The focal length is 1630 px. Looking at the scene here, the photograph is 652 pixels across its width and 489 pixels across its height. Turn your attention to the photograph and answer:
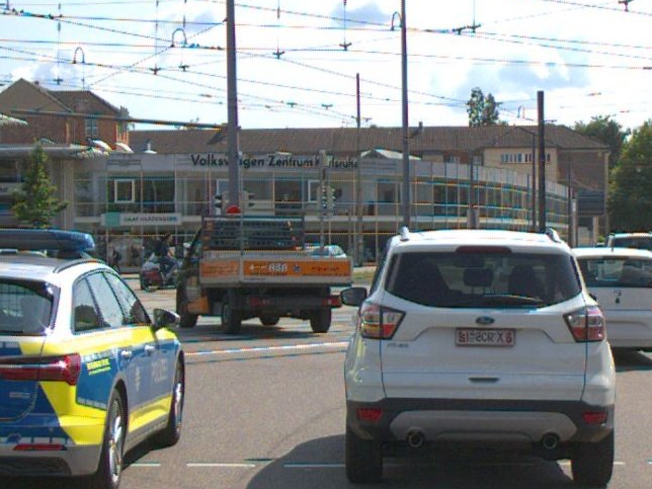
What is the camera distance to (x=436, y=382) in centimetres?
1008

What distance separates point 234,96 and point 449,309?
47.0 meters

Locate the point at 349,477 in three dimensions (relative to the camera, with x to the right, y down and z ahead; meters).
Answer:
(0.16, 1.51, 11.07)

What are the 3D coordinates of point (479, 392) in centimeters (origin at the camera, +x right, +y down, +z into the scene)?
(95, 87, 1004)

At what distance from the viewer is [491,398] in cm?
1004

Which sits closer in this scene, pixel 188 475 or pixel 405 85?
pixel 188 475

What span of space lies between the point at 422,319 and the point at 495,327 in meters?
0.45

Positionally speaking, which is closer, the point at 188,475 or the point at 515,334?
the point at 515,334

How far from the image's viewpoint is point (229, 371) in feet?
66.1

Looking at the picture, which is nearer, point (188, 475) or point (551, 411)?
point (551, 411)

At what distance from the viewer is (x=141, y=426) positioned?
11.3 meters

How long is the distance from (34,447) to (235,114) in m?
47.7

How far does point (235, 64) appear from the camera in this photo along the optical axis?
5656 cm

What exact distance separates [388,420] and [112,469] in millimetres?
1714

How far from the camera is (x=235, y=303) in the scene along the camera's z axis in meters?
27.7

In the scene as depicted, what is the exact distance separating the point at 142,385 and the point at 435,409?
2.20 metres

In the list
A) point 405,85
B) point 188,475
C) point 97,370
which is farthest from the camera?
point 405,85

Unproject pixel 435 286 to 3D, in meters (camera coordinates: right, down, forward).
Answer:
(0.69, 0.25, 10.21)

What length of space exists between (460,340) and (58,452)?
2.57m

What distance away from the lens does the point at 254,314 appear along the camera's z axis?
28149mm

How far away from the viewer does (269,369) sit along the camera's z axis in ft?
66.8

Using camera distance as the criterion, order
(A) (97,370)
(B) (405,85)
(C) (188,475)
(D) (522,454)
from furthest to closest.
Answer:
(B) (405,85), (C) (188,475), (D) (522,454), (A) (97,370)

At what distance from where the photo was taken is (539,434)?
10065 mm
